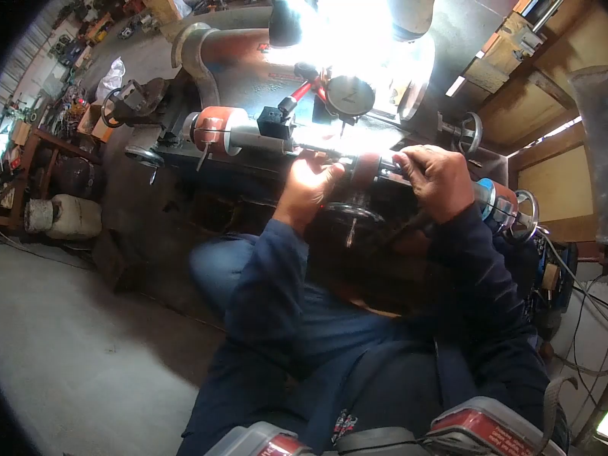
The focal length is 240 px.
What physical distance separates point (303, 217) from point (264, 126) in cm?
14.8

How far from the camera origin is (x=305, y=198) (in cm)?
33.6

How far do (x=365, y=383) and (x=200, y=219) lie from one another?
0.850 metres

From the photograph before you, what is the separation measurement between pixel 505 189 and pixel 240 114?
1.498ft

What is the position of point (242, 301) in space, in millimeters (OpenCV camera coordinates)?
(-94, 110, 335)

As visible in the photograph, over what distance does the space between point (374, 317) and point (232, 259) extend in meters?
0.314

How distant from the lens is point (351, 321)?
17.88 inches

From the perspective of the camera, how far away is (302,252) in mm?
374

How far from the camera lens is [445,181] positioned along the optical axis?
0.747 ft

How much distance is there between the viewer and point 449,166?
0.223 m

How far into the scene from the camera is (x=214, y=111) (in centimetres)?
32.1

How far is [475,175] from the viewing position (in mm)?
981

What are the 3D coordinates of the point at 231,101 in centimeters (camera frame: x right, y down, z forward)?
(-17.6, -29.7, 47.6)

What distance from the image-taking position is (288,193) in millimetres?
346

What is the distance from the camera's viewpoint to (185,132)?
13.43 inches

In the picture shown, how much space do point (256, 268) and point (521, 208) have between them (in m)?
0.482

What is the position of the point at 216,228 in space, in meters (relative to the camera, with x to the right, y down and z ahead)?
(-0.346, 0.001, 0.883)
